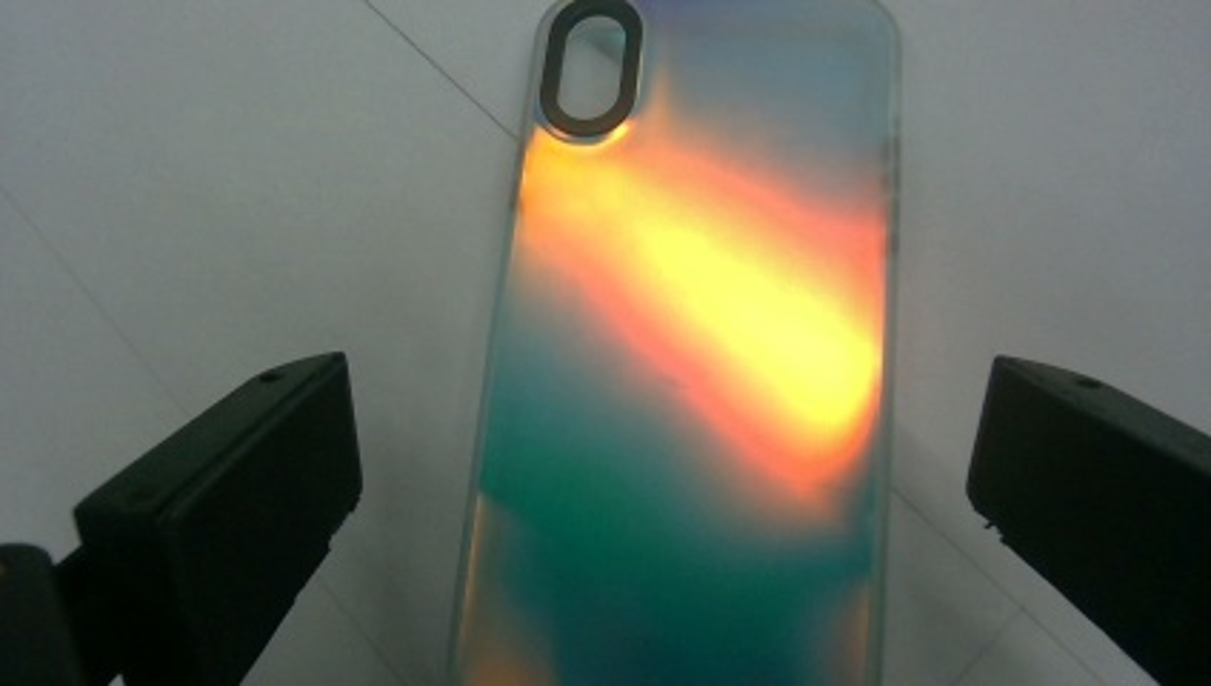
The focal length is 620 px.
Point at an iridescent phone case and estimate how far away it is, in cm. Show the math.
Pixel: (701, 373)
Endpoints: (492, 339), (883, 347)
Size in pixels = √((883 - 492)² + (347 - 339)²) = 391 px
True size ≈ 7.8 cm
Distance from the camera = focal length × true size / size in pixels = 620 × 7.8 / 391 = 12.4 cm
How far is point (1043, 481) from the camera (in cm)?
7.6
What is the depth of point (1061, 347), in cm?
11.8
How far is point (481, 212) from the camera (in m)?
0.134
